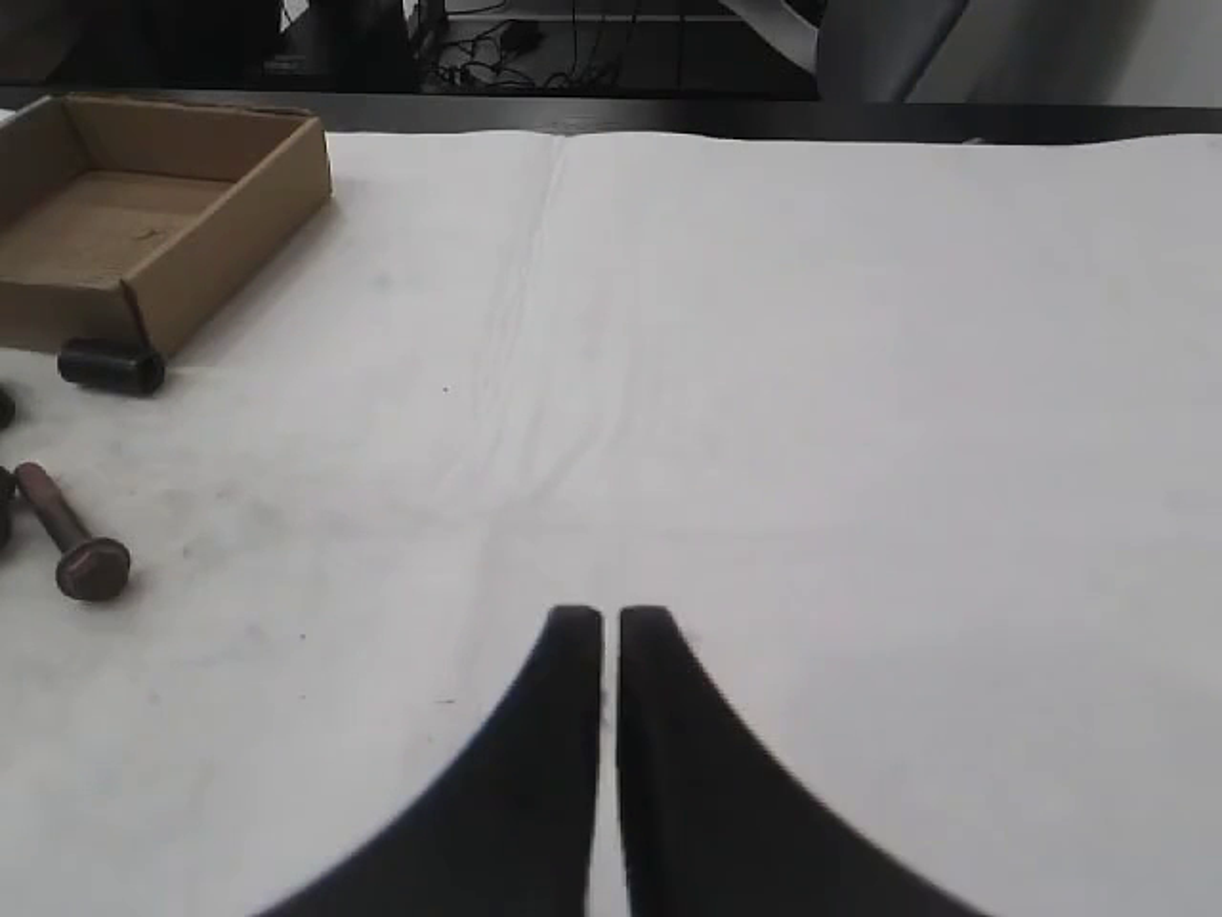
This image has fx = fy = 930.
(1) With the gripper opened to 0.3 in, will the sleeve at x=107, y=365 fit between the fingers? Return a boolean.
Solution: false
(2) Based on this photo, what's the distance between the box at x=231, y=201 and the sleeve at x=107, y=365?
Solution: approx. 0.090 m
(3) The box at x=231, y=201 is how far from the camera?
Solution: approx. 0.399 m
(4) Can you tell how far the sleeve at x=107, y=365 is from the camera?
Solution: approx. 0.352 m
